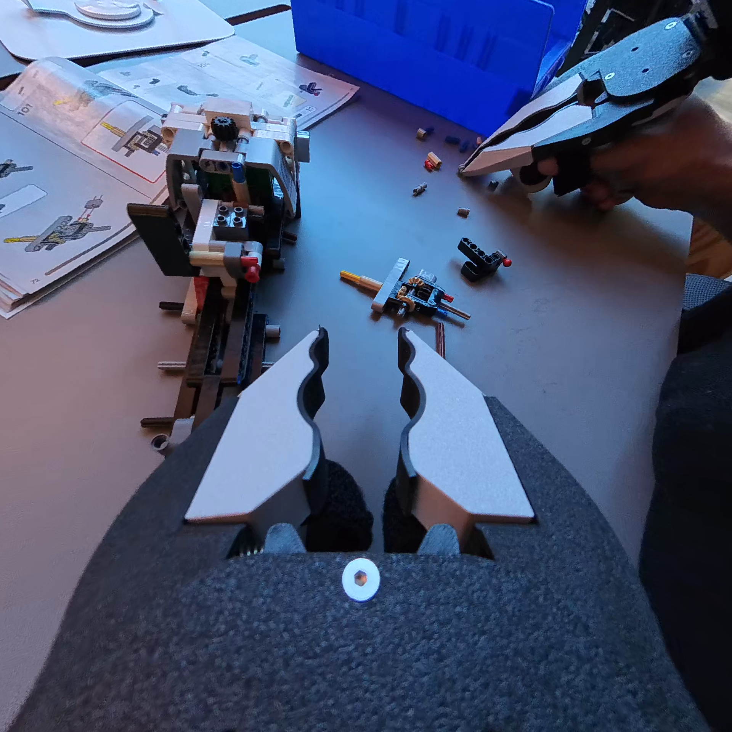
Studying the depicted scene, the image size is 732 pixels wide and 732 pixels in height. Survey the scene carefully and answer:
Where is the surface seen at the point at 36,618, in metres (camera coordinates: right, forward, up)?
(-0.127, 0.119, -0.097)

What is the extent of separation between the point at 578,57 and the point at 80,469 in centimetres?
310.7

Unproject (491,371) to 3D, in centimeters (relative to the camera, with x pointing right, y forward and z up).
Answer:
(8.2, 20.0, -0.4)

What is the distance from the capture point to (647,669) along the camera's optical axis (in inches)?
1.72

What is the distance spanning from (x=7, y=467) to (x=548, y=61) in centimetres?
55.8

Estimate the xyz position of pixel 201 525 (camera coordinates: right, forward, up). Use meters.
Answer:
(-0.033, 0.061, -0.032)

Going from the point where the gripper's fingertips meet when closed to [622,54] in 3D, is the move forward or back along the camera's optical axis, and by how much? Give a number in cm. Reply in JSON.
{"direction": "forward", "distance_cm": 7.5}

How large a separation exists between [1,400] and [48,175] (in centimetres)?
17.3

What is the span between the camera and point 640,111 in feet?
0.689

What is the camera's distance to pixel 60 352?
0.167 m

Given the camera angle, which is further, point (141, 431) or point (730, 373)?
point (730, 373)

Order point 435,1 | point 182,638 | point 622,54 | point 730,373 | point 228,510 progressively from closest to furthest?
point 182,638 → point 228,510 → point 730,373 → point 622,54 → point 435,1

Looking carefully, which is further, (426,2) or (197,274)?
(426,2)

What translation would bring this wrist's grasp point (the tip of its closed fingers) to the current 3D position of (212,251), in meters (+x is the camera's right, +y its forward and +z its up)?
(-0.078, 0.004, 0.044)

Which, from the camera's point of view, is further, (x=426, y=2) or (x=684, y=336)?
(x=426, y=2)

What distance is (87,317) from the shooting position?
179mm

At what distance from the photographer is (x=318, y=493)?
7.4 cm

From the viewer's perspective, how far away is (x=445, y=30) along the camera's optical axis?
0.289 metres

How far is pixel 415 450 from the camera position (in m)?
0.077

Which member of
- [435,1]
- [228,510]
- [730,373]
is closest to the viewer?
[228,510]

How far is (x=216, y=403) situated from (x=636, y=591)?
0.151 meters

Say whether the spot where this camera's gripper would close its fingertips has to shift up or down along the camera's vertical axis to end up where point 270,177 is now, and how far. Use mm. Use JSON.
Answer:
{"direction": "up", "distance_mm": 98}

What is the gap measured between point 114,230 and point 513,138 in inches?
12.47

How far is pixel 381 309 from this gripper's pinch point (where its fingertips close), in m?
0.055

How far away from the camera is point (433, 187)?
0.285 m

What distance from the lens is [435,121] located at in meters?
0.344

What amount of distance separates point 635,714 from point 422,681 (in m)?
0.026
